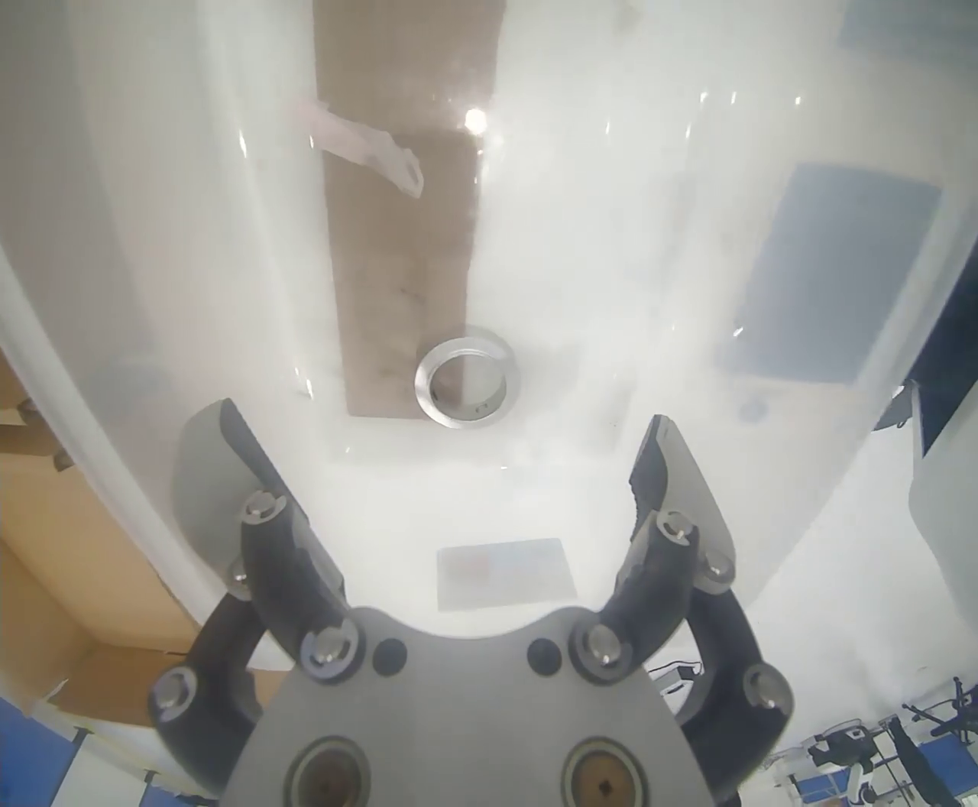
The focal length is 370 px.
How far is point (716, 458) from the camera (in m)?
0.216
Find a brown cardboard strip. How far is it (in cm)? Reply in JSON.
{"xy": [399, 269], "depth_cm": 15.7}
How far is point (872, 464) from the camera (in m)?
0.296
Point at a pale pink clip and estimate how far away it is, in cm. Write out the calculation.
Position in the image: (367, 150)
Edge pixels: (298, 114), (423, 176)
Apparent size = sqrt((423 - 298)**2 + (176 - 114)**2) = 140 px
Actual size ~ 4.9 cm
Distance = focal length * actual size / apparent size = 370 * 4.9 / 140 = 13.0 cm
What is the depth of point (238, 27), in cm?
11.1
